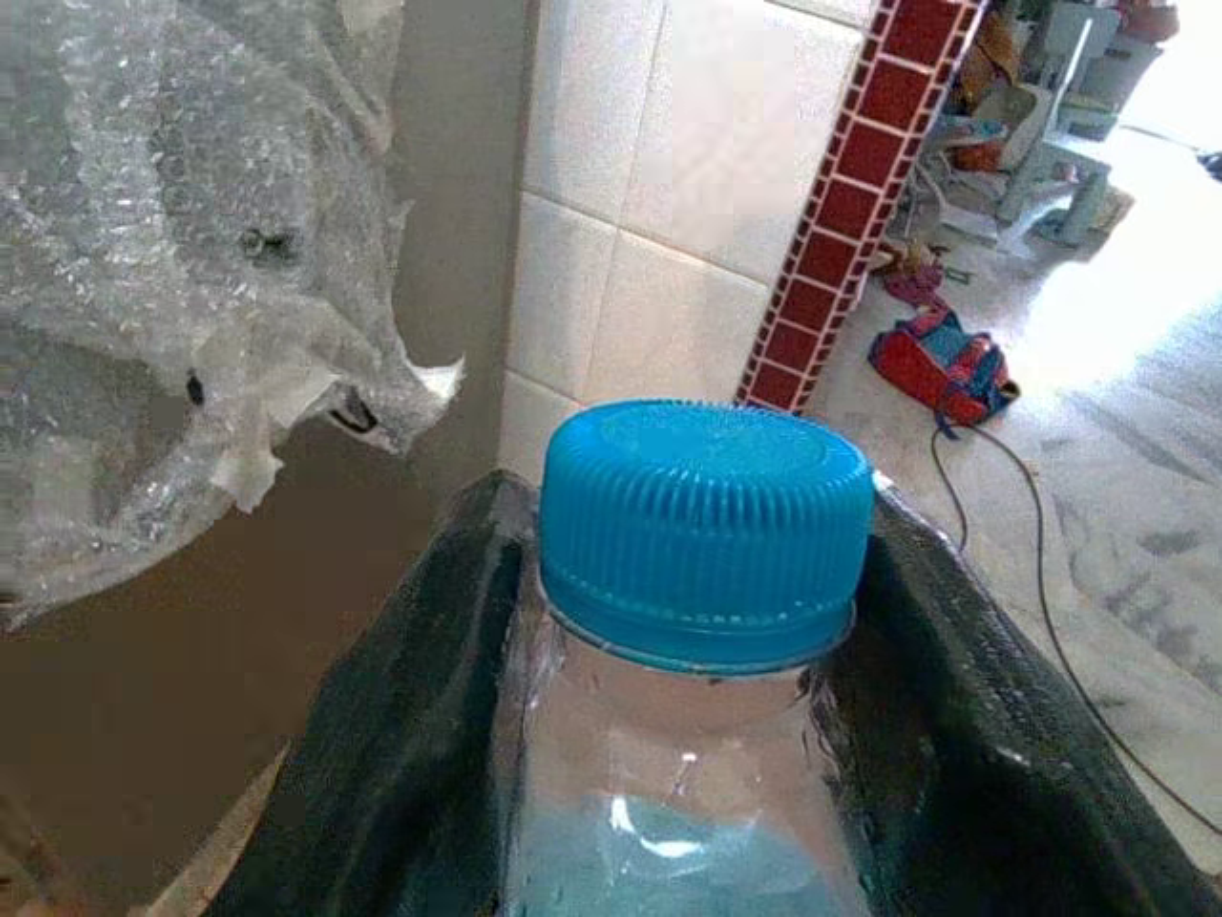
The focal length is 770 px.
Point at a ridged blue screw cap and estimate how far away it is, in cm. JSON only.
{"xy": [701, 526], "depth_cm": 6.0}
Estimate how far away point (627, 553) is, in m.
0.06
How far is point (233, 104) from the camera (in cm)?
31.8
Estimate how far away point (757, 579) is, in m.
0.06
